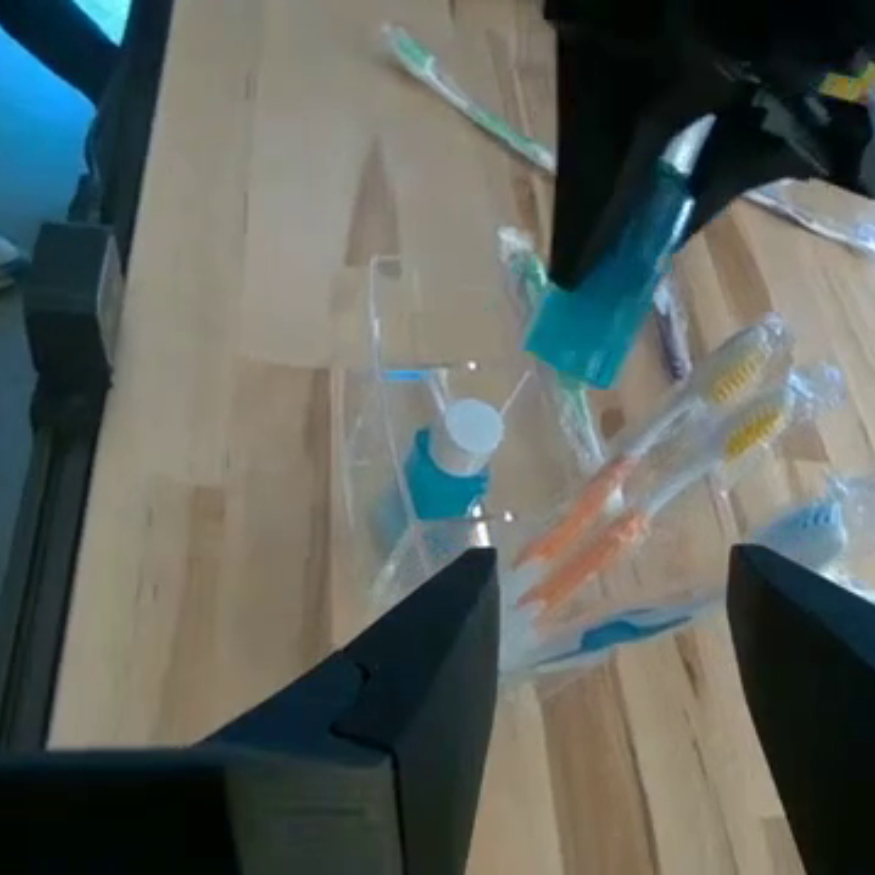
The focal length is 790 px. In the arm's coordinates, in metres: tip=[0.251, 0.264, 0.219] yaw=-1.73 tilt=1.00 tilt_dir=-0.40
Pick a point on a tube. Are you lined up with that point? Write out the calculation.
Tube: at (586, 320)
Spot straight below the gripper: (359, 815)
Gap right in the image ~ 0.029 m
Gap up in the image ~ 0.121 m
Image right, in the arm's axes = (cos(yaw), sin(yaw)) = (cos(-1.73), sin(-1.73)) = (-0.159, -0.987)
Image up, in the arm's axes = (-sin(yaw), cos(yaw)) = (0.987, -0.159)
Move = gap right * image right + gap up * image up = 0.029 * (-0.159, -0.987) + 0.121 * (0.987, -0.159) = (0.115, -0.048) m
New position = tip + move = (0.251, 0.264) + (0.115, -0.048) = (0.366, 0.216) m
Distance to move = sqrt(0.115**2 + (-0.048)**2) = 0.125 m
Lined up (within 0.02 m)? 0.125 >= 0.02, so no
